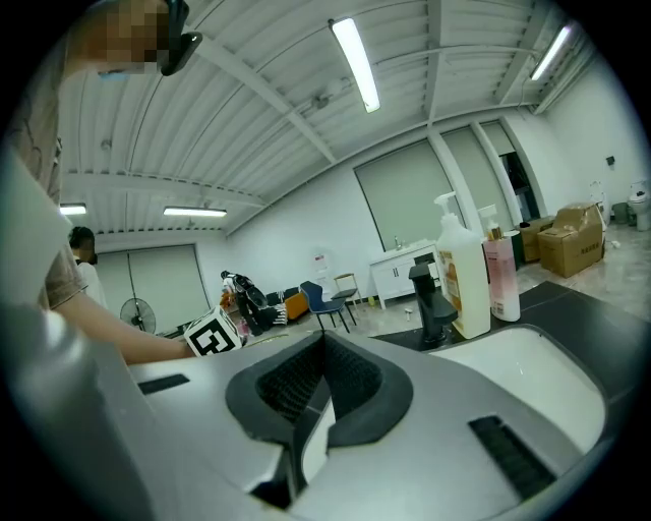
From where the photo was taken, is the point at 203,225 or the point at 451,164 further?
the point at 203,225

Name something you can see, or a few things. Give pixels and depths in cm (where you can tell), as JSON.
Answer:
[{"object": "tap", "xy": [432, 294], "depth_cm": 28.2}, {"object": "pink bottle", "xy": [500, 277]}, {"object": "white pump bottle", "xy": [464, 273], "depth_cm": 23.9}]

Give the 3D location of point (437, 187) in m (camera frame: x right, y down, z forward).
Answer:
(2.014, -1.241, 2.257)

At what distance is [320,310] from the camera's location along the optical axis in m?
1.962

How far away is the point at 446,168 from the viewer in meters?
2.097

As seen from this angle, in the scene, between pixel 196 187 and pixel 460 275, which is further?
pixel 196 187

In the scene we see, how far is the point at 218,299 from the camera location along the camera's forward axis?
3.464m

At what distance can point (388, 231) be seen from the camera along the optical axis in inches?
105.10

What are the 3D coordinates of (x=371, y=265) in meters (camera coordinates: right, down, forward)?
(0.705, 0.126, 2.284)

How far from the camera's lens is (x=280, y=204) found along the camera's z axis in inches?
134.65

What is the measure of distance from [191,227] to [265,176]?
247.8cm

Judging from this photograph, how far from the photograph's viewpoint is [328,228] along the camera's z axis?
3.048 meters

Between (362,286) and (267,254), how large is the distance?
239.9 centimetres

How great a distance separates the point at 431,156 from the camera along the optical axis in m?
2.214

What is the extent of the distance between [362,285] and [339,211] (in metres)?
1.514

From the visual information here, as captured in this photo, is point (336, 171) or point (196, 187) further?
point (336, 171)

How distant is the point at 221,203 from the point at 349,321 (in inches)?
136.74

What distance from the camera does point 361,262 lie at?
2.846 meters
